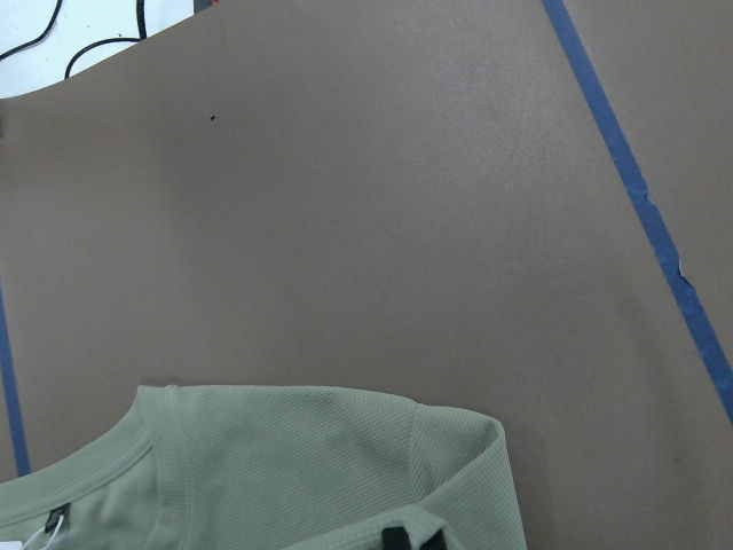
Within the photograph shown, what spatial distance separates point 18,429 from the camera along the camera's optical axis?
13.48 inches

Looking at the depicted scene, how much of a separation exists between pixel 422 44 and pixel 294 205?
0.124m

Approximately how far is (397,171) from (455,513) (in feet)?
0.616

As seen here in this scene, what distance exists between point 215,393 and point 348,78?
20.8 cm

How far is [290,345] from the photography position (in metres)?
0.309

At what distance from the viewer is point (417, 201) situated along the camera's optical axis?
30.5 cm

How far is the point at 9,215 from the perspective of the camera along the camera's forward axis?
373 mm

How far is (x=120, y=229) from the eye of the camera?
0.350m

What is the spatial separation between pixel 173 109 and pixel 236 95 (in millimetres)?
46

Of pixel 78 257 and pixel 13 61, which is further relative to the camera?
pixel 13 61

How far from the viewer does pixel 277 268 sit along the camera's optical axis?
0.319 meters

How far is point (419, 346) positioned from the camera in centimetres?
29.1

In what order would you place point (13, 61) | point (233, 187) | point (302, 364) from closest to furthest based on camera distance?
point (302, 364) < point (233, 187) < point (13, 61)

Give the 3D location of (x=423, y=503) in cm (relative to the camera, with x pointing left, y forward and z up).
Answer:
(-2.8, 27.0, -11.7)

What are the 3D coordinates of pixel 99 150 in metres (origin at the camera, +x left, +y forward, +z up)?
(0.185, 0.364, 0.084)

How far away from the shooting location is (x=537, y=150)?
293 millimetres

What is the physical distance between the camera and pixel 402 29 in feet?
1.067

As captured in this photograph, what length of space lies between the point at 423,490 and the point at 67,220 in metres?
0.290

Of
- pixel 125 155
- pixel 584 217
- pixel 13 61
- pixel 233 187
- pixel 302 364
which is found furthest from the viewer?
pixel 13 61

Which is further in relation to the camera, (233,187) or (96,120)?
(96,120)

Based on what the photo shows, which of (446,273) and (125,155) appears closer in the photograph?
(446,273)

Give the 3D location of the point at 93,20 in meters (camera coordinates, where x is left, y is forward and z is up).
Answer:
(0.272, 0.522, 0.251)

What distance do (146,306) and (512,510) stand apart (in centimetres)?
24.4
